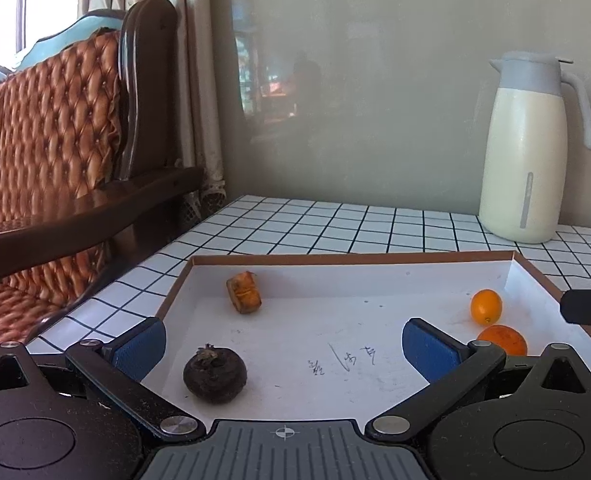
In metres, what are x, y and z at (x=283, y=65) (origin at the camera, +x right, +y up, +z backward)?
(-0.021, 0.319, -0.610)

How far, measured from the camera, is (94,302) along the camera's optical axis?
33.7cm

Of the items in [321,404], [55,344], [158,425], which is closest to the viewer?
[158,425]

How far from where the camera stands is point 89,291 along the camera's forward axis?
499 mm

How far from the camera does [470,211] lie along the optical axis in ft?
1.945

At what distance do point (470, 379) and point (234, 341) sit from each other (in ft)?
0.778

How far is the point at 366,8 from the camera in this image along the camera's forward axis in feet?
1.724

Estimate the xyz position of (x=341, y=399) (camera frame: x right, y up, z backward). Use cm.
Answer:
(3.1, -10.8, -22.7)

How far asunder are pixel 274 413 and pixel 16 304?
2.291ft

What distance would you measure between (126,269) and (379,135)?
1.597ft

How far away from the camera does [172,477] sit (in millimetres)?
46

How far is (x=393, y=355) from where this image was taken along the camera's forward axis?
266 mm

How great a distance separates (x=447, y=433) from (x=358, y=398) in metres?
0.185

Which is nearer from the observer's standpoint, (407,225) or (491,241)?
(491,241)

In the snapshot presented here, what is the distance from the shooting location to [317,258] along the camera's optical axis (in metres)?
0.332

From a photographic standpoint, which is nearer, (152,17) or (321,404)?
(321,404)

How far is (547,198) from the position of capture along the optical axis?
415 mm

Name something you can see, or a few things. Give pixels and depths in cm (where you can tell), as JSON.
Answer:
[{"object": "larger orange", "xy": [504, 340]}, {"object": "dark round fruit", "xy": [214, 374], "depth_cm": 22.0}, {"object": "brownish-orange chunk", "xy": [243, 292], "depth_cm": 31.2}]
